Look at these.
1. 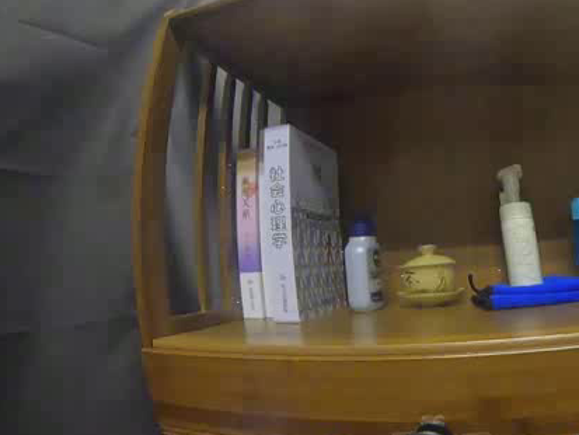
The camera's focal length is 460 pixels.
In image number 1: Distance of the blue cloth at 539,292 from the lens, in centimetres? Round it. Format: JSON {"answer_cm": 42}
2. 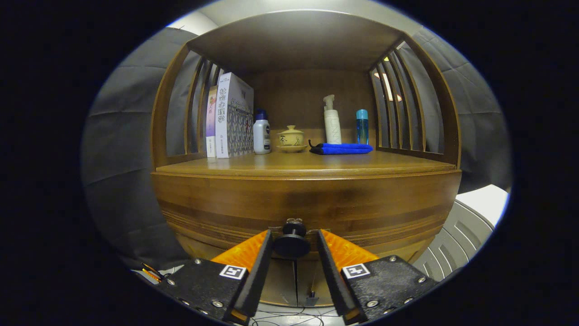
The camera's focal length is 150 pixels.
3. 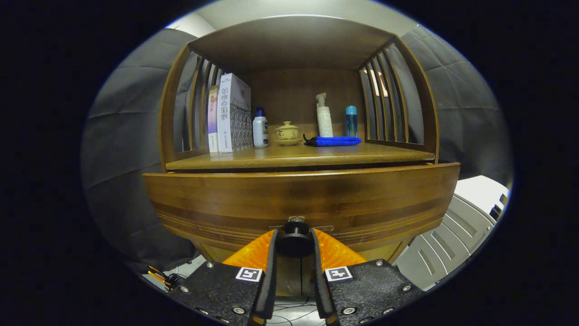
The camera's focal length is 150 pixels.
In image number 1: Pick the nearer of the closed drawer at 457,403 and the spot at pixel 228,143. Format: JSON {"answer": "closed drawer at 457,403"}
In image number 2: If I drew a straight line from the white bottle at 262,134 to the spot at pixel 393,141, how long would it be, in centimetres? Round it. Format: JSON {"answer_cm": 36}
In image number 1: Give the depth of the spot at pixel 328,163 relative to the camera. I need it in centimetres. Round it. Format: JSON {"answer_cm": 62}
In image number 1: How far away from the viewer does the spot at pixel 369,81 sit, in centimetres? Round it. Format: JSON {"answer_cm": 64}
